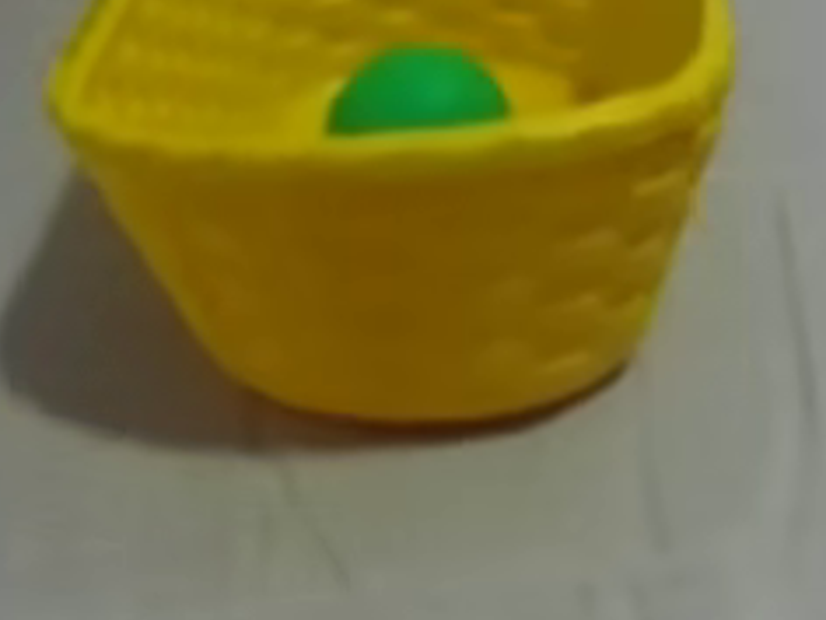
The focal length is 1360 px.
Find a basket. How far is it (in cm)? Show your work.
Position in the image: (439, 288)
Endpoints: (54, 119), (722, 119)
Size in pixels = 722 - 54 = 668 px
Physical size ≈ 18.0 cm
Distance = focal length · physical size / size in pixels = 1360 · 18.0 / 668 = 36.6 cm
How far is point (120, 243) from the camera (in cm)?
50.1
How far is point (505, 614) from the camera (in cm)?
35.8
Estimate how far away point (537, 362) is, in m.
0.385
